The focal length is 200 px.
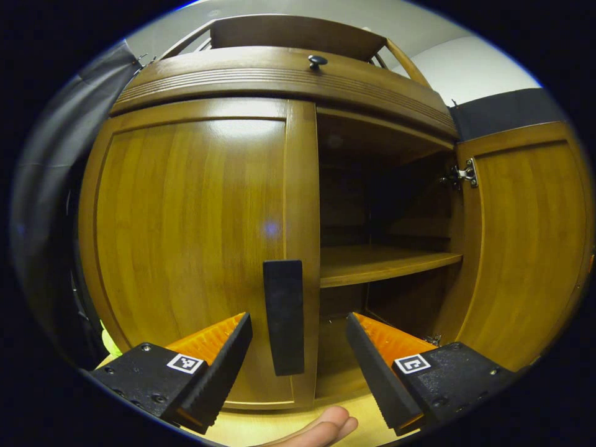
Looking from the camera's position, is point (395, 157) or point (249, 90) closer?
point (249, 90)

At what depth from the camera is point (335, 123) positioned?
22.3 centimetres

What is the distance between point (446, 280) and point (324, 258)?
0.24m

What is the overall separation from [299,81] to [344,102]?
0.202 ft

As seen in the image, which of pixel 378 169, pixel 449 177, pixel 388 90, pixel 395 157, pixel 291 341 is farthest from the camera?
pixel 378 169

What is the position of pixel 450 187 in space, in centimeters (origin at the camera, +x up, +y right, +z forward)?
(7.4, 26.6, 26.7)

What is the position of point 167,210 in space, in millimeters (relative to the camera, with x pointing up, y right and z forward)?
(13, -116, 149)

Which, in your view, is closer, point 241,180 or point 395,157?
point 241,180

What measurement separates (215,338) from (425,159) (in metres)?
0.44

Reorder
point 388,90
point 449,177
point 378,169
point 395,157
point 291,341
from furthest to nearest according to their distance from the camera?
1. point 378,169
2. point 395,157
3. point 449,177
4. point 388,90
5. point 291,341

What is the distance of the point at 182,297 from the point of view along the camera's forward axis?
0.489ft

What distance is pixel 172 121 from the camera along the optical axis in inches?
5.80

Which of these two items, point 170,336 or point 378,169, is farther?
point 378,169

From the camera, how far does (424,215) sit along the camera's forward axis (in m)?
0.34

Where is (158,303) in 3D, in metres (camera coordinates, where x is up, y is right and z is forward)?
(-0.087, -0.136, 0.142)

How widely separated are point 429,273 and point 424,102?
36.7cm

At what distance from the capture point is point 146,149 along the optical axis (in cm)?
14.1

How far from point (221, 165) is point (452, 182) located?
0.35 metres

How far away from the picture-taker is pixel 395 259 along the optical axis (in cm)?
27.1

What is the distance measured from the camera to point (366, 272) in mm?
211

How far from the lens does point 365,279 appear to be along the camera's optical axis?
20.4 centimetres

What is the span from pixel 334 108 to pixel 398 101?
0.11m

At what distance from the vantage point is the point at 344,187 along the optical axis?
0.54 metres
